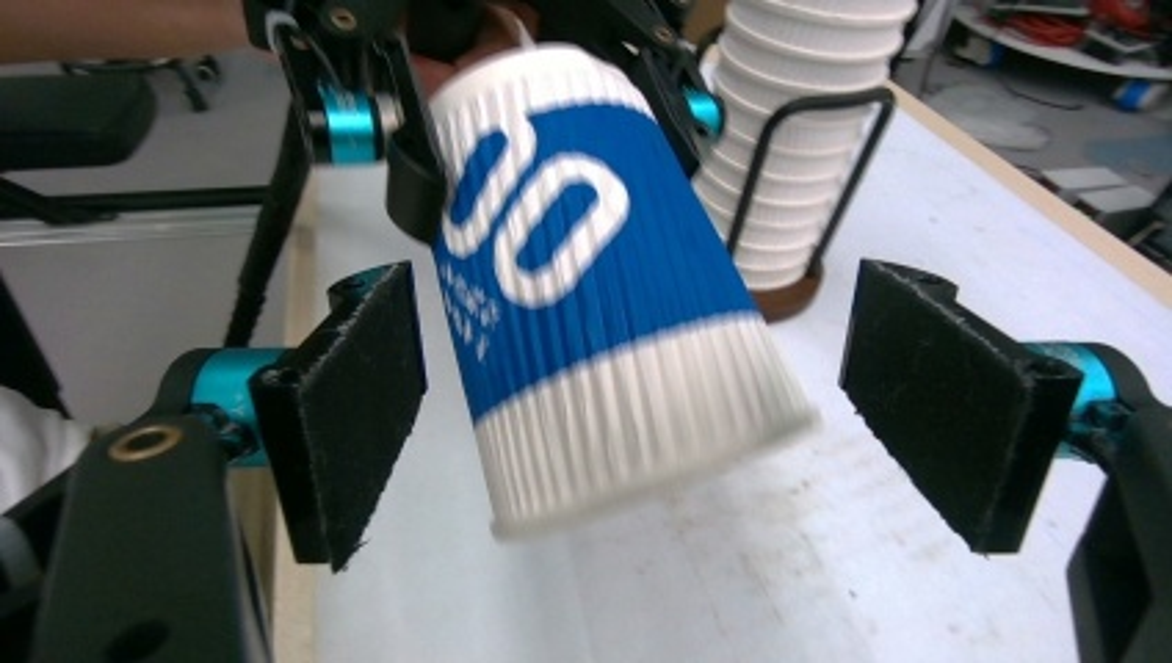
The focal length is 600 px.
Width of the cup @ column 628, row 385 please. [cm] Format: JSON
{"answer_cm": 5.4}
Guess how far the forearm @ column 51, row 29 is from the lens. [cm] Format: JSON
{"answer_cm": 23.3}
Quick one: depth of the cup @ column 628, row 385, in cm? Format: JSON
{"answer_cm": 10.0}
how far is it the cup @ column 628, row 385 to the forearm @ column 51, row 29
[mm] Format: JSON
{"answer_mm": 283}
